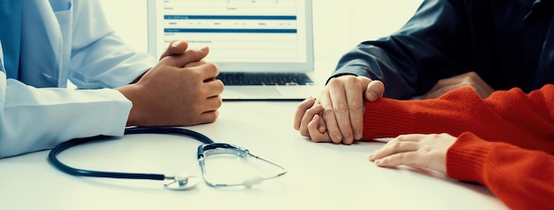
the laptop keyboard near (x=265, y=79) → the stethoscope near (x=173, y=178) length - 36 inches
